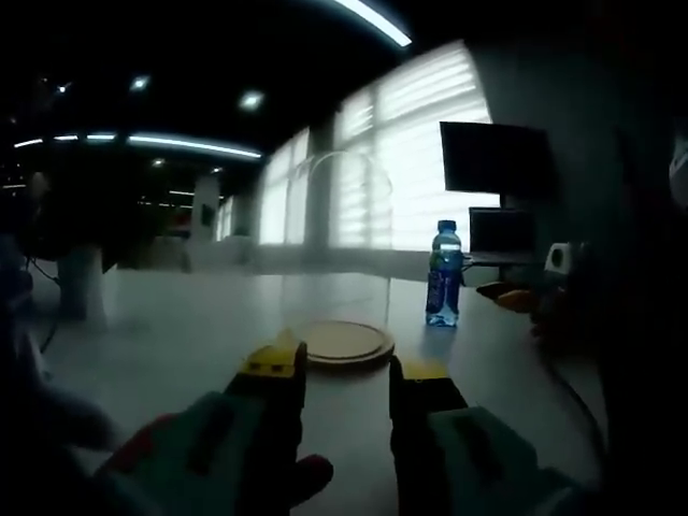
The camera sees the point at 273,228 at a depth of three hundred sixty-nine centimetres.
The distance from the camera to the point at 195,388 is sixteen centimetres.
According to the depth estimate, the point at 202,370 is twenty centimetres from the camera.
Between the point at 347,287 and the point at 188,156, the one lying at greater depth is the point at 188,156.
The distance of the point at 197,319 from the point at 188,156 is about four hundred fifty-six centimetres.
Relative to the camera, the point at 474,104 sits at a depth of one hundred twenty-three centimetres.
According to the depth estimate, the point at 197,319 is thirty-five centimetres from the camera.
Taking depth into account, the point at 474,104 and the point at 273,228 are three hundred thirty-six centimetres apart.
